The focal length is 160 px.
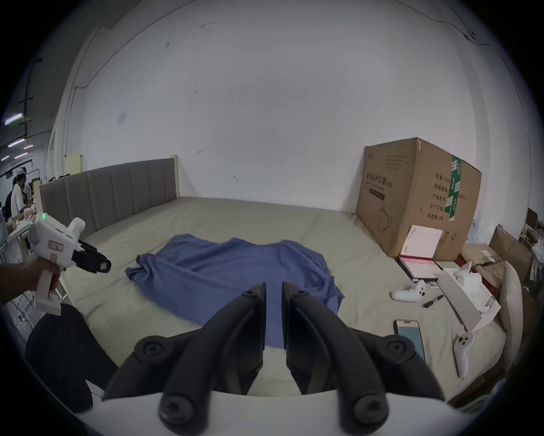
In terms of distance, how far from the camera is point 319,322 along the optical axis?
62 mm

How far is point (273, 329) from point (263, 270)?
19.6cm

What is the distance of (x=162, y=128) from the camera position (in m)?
1.142

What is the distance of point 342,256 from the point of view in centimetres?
55.4

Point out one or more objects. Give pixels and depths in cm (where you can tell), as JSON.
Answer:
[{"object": "notebook", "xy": [418, 266]}, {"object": "phone", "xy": [407, 329]}, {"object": "grey headboard", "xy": [111, 195]}, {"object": "white controller", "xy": [408, 291]}, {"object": "open white box", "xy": [465, 291]}, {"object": "shirt", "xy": [234, 275], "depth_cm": 43.4}]

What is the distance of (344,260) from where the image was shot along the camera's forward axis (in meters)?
0.529

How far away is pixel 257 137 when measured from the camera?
106.1 centimetres

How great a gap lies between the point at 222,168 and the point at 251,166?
24.5 cm

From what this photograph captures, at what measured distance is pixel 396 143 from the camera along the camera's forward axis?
53.5cm

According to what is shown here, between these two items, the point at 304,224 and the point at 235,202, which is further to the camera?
the point at 235,202

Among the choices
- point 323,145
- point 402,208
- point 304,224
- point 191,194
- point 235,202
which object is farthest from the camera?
point 191,194

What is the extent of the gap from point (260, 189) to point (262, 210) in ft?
0.795

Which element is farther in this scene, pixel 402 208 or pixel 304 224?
pixel 304 224

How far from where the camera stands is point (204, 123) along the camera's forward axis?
1080mm

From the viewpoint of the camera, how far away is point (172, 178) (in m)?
1.201

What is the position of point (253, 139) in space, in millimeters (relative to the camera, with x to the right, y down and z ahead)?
(-136, -566, 1071)

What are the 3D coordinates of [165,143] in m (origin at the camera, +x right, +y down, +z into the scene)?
(-0.990, -0.697, 1.187)

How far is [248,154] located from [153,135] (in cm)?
106.6
